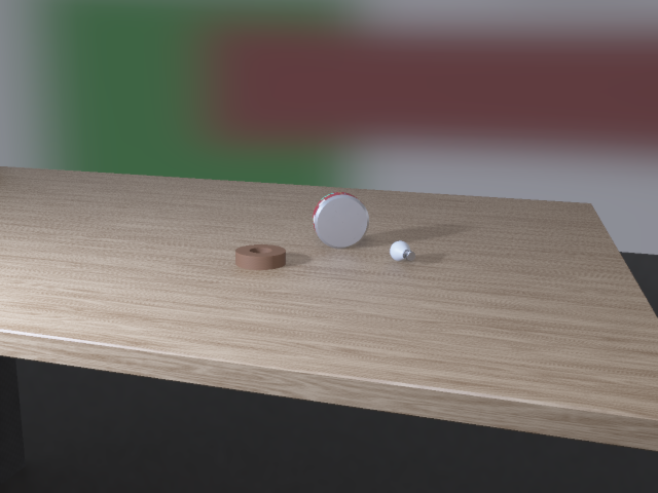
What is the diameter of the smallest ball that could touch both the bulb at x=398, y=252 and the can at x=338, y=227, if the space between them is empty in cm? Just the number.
6.8

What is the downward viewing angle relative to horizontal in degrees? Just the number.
14

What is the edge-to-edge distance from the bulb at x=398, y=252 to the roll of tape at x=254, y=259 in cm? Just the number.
15.1

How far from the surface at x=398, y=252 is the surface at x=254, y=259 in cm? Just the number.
20.6

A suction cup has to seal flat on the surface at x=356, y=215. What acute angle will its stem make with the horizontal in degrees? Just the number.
0

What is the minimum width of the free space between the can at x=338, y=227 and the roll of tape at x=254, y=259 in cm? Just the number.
8.1

